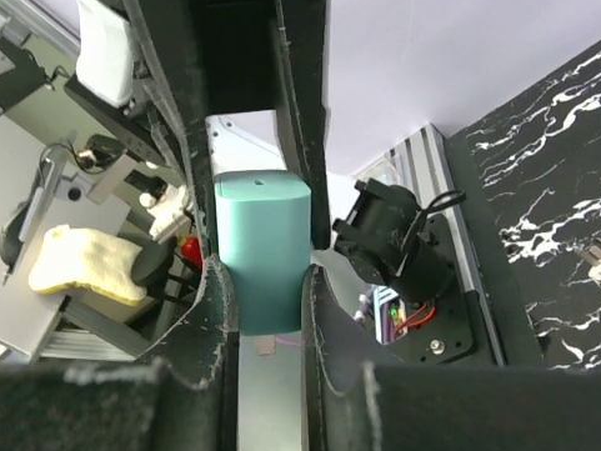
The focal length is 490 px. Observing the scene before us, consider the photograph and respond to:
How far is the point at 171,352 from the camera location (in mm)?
81

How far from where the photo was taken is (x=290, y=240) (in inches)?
5.26

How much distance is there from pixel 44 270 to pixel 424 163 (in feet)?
6.120

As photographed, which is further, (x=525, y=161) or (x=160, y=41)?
(x=525, y=161)

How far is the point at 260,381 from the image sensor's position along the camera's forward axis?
693mm

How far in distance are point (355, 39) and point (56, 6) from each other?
43.2 cm

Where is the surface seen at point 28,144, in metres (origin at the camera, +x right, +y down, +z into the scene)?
(-1.277, -0.380, 2.220)

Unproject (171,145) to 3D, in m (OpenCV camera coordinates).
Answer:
(-0.049, -0.031, 0.185)

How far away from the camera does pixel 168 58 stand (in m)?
0.144

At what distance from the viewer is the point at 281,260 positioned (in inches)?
5.27

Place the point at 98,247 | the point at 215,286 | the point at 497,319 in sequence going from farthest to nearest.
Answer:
the point at 98,247, the point at 497,319, the point at 215,286

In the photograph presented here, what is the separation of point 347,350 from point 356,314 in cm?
53.9

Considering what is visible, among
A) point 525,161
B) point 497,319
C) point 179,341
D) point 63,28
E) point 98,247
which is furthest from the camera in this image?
point 98,247

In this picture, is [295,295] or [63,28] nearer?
[295,295]

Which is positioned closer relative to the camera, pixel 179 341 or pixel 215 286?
pixel 179 341

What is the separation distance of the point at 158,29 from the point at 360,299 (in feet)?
1.724

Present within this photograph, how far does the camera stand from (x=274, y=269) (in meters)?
0.134

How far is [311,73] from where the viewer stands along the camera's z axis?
0.150 metres

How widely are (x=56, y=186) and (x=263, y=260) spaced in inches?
31.51

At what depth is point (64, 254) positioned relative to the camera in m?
2.062

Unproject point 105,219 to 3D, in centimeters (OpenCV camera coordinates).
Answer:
(-101.2, -3.2, 249.6)

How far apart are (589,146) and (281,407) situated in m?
0.464

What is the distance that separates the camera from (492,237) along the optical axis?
538 mm
